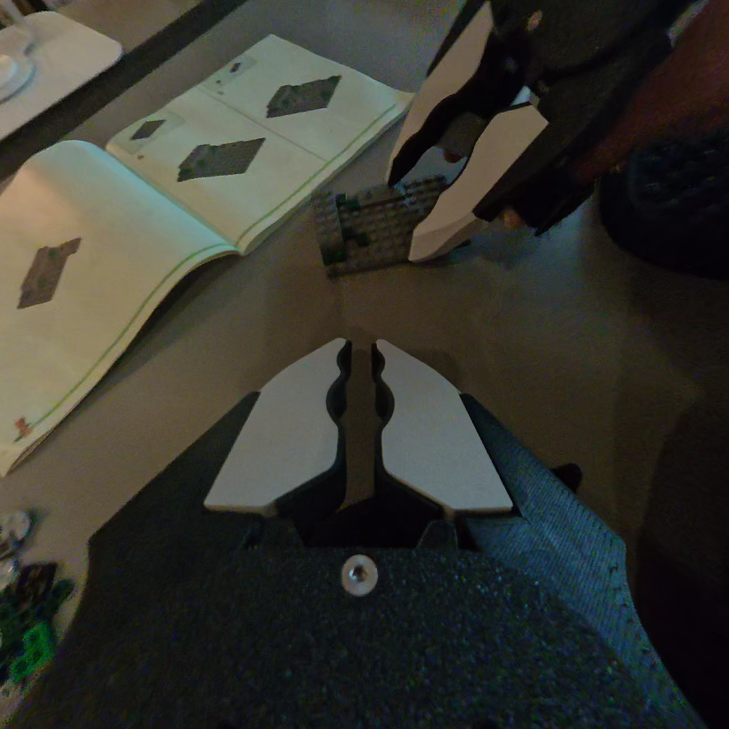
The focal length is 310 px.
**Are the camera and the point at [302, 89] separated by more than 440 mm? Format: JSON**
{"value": false}

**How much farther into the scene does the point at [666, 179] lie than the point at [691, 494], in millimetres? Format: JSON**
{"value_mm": 41}

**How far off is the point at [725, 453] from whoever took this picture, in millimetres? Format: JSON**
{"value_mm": 155}

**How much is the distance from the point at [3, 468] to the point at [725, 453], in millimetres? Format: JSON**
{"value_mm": 390}

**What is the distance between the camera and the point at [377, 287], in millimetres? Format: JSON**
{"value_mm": 202}

